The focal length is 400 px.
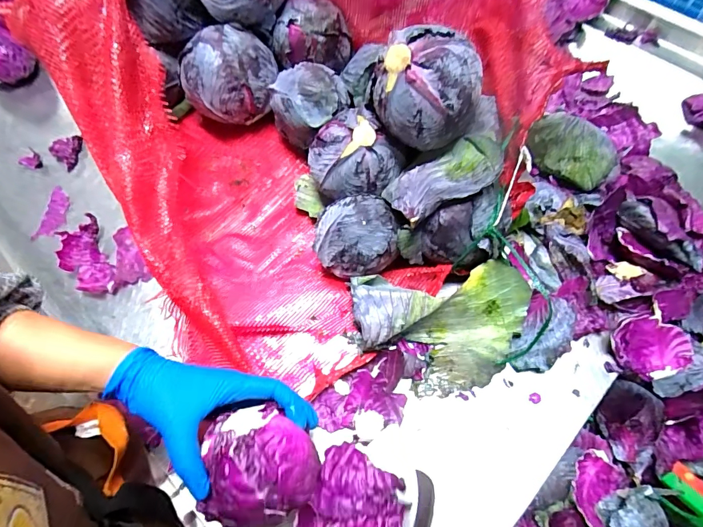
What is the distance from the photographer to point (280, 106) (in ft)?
1.960

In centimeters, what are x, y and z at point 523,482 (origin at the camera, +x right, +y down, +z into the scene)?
(20.2, 25.7, 46.7)

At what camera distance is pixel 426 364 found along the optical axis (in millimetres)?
519

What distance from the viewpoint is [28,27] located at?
50.6cm

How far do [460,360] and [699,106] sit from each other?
0.579m

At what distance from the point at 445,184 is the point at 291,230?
0.809 feet

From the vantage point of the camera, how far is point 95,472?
354mm

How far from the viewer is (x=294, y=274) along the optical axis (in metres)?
0.575

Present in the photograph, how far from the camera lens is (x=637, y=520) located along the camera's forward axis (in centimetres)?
54.5

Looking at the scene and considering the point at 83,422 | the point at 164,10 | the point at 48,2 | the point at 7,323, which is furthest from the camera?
the point at 164,10

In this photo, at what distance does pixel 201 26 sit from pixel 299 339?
51.3 centimetres

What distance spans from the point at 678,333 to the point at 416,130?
413 mm

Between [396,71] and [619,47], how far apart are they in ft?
1.796

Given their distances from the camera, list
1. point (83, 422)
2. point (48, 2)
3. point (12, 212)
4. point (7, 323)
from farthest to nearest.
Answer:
point (12, 212) > point (48, 2) > point (83, 422) > point (7, 323)

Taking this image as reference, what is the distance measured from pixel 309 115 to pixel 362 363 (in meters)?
0.357

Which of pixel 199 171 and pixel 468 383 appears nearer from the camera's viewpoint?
pixel 468 383

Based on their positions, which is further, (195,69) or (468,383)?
(195,69)

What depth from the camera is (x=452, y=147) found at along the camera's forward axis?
52.5 cm

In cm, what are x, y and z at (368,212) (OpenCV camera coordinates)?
(2.1, -6.4, 49.7)

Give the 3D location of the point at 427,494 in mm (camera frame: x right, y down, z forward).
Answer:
(70, 213, 367)

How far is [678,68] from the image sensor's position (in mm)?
714

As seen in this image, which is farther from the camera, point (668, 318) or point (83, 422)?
point (668, 318)

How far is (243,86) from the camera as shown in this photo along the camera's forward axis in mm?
608
